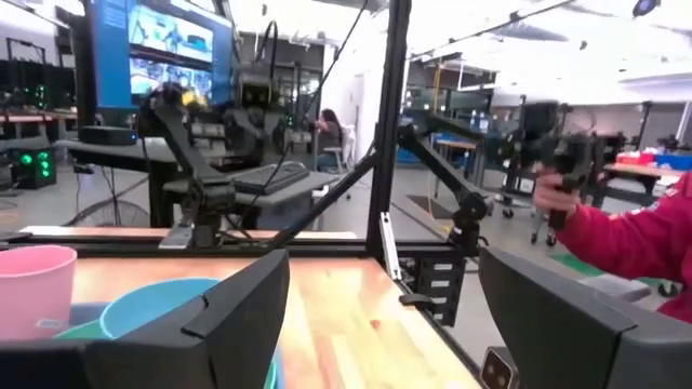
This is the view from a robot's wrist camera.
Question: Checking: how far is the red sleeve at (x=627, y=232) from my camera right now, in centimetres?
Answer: About 60.3 centimetres.

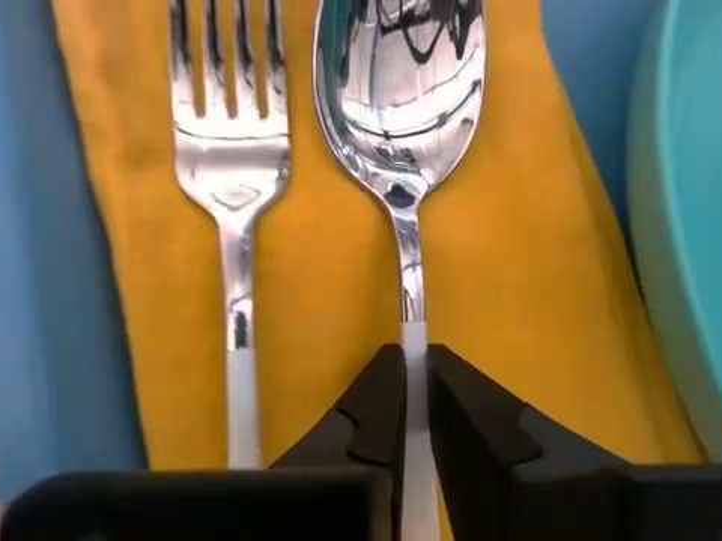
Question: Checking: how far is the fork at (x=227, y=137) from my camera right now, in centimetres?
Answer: About 11.1 centimetres.

